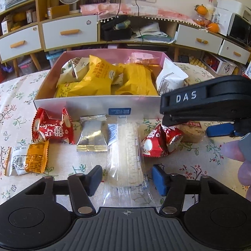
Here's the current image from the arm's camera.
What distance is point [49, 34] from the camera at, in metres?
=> 0.709
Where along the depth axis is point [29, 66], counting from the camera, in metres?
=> 0.863
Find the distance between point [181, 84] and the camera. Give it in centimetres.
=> 20.1
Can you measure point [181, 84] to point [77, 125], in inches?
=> 6.6
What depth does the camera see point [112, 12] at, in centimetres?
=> 69.9
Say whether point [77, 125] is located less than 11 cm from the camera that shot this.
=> no
